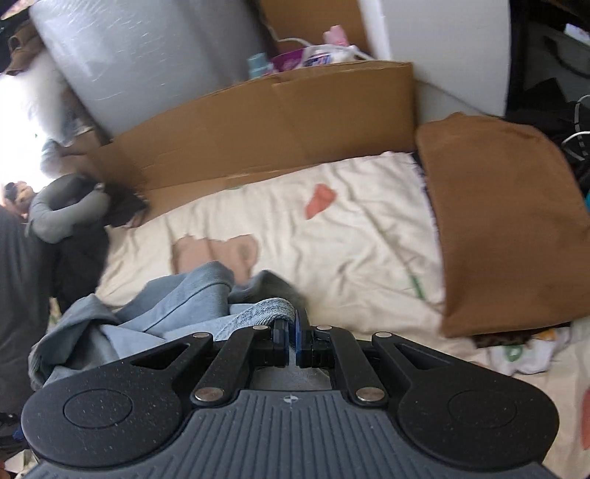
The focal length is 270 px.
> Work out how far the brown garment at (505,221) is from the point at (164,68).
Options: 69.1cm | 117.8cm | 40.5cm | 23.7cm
69.1cm
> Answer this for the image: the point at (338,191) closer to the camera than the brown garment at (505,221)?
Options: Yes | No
No
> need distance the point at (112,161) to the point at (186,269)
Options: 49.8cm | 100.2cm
49.8cm
